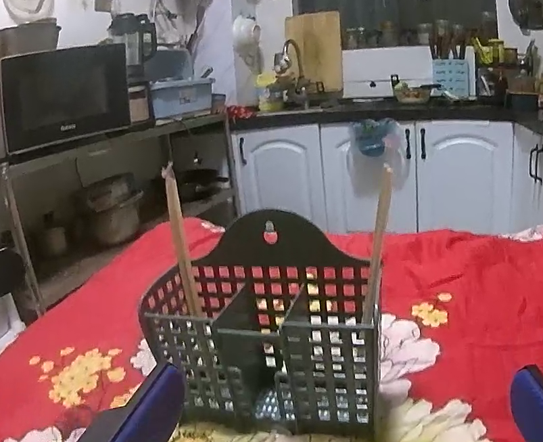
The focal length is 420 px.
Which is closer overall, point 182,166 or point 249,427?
point 249,427

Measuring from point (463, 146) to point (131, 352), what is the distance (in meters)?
1.49

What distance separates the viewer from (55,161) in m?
1.02

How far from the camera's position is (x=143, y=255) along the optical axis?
27.70 inches

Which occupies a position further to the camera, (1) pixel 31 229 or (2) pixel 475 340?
(1) pixel 31 229

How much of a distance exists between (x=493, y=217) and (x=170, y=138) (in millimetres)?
1549

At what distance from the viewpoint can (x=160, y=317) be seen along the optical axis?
29.1cm

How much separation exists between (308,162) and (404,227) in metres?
0.51

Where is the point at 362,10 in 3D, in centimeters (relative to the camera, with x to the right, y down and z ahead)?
(47.4, -122.4, 214.3)

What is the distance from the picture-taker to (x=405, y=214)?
67.66 inches

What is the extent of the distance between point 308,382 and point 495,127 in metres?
1.53

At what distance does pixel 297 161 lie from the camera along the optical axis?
182.5cm

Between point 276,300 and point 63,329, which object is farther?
point 63,329

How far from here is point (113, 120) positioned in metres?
1.12

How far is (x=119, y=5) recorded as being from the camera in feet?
5.35

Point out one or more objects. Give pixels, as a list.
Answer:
- dark green perforated utensil basket (277, 353)

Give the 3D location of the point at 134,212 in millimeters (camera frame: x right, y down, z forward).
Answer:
(-461, -35, 1346)

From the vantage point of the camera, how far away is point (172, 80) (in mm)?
1706
